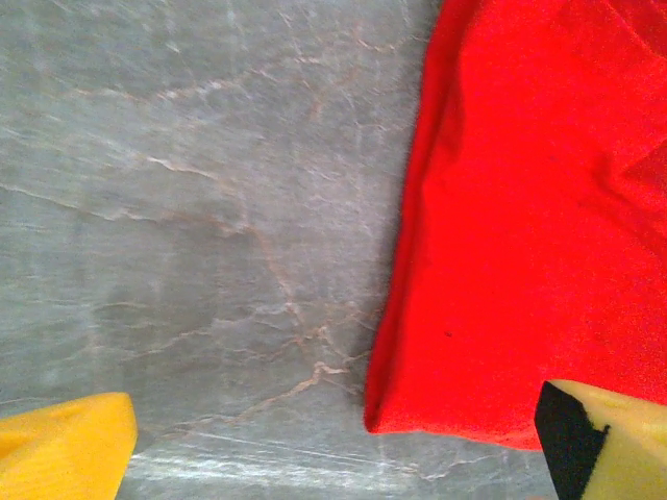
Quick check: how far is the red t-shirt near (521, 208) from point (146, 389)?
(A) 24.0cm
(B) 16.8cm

B

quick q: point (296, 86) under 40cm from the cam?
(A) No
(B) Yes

B

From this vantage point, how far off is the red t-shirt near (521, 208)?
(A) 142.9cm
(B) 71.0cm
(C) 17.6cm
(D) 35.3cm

C

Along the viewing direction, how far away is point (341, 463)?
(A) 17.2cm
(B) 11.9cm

A

